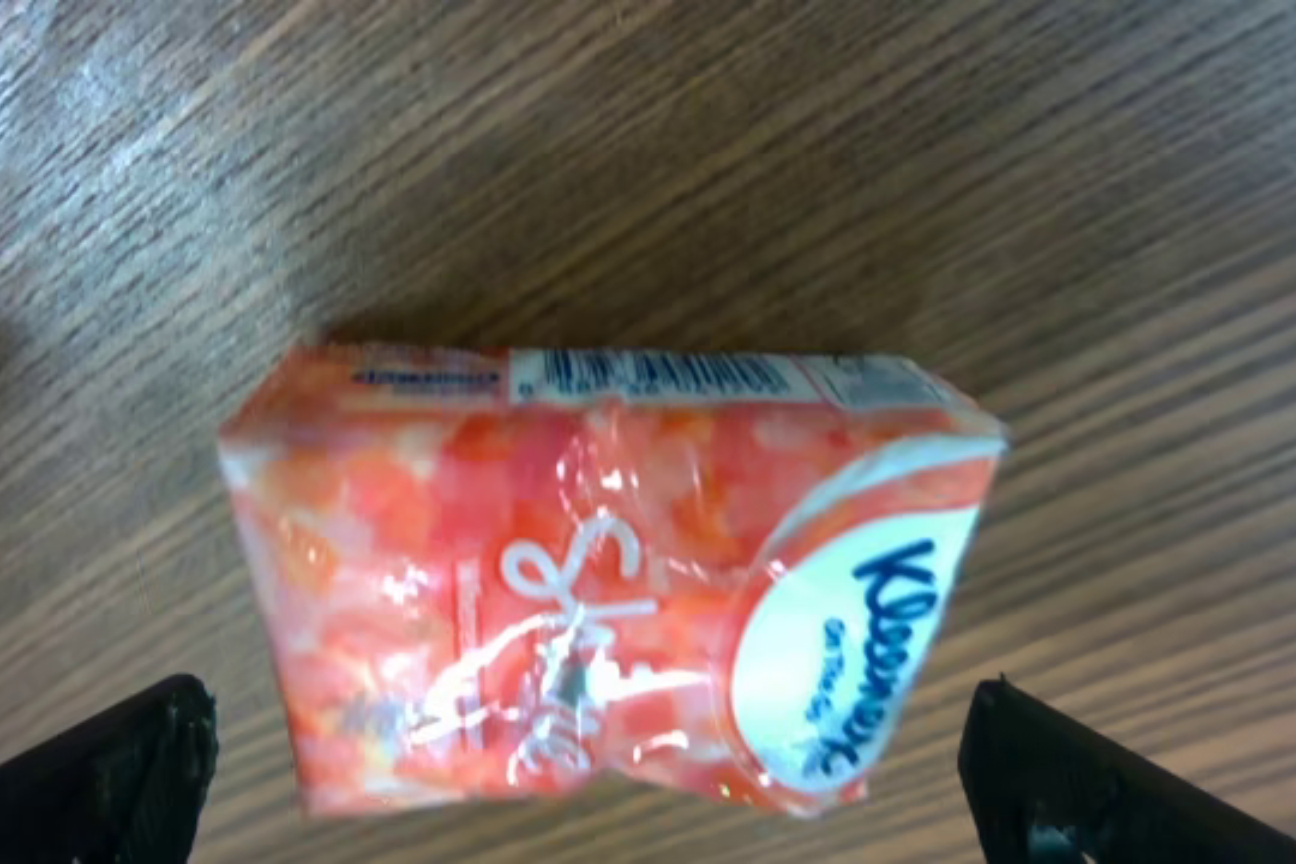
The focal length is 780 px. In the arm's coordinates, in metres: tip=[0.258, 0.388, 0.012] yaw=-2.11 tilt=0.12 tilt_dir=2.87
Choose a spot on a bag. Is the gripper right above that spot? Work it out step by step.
Bag: at (603, 550)
Going straight down, the gripper lands at: (586, 715)
Offset right in the image ≈ 0.001 m
Offset up in the image ≈ 0.031 m
Image right, in the arm's axes = (cos(yaw), sin(yaw)) = (cos(-2.11), sin(-2.11)) = (-0.513, -0.858)
Image up, in the arm's axes = (-sin(yaw), cos(yaw)) = (0.858, -0.513)
Move = offset right * image right + offset up * image up = 0.001 * (-0.513, -0.858) + 0.031 * (0.858, -0.513) = (0.026, -0.017) m
Goal = tip + move = (0.258, 0.388) + (0.026, -0.017) = (0.284, 0.371) m
Length of the move = sqrt(0.026^2 + (-0.017)^2) = 0.031 m
Lined up (within 0.02 m)? 0.031 >= 0.02, so no
